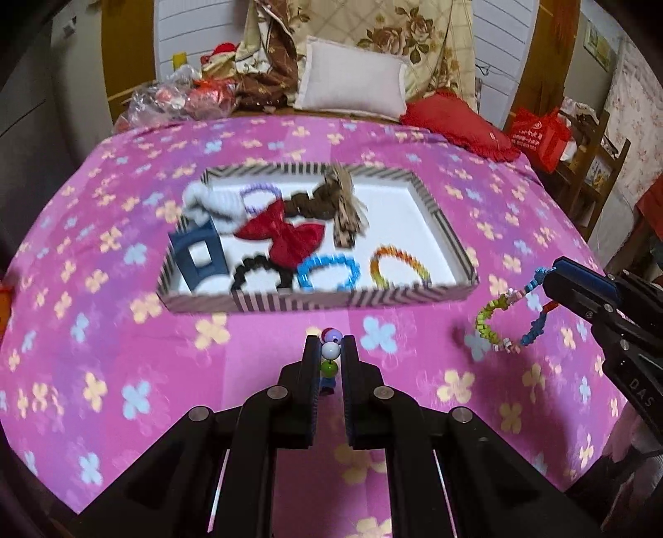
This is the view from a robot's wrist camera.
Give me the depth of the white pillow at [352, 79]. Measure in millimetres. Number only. 704
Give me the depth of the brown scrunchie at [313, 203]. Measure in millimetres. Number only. 314
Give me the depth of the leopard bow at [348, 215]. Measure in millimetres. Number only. 286
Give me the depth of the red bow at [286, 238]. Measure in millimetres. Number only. 269
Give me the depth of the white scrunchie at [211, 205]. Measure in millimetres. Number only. 256
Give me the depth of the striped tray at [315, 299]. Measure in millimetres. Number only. 225
